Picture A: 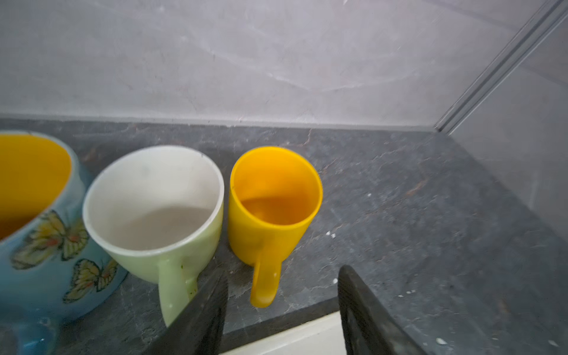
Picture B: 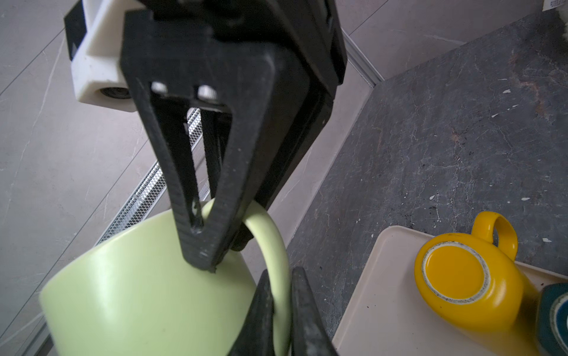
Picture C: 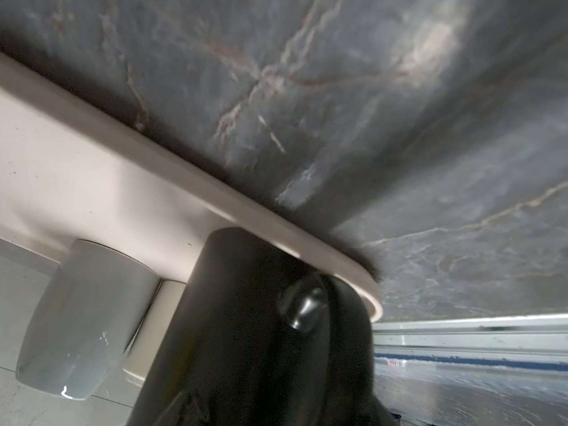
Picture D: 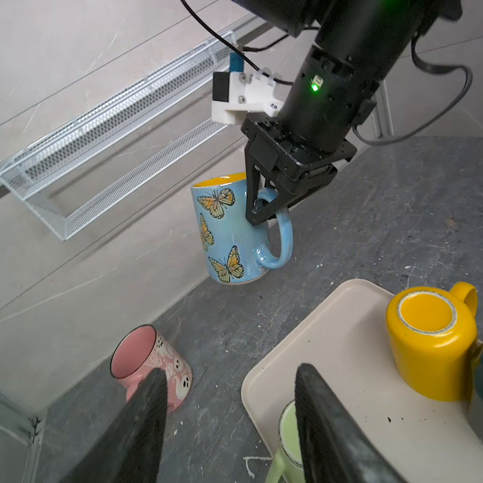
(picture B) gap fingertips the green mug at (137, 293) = 5.7 centimeters
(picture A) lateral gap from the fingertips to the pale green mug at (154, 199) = left: 11.3 centimeters
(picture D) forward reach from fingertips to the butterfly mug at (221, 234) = 20.6 centimeters
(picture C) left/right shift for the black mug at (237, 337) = left: 1.3 centimeters
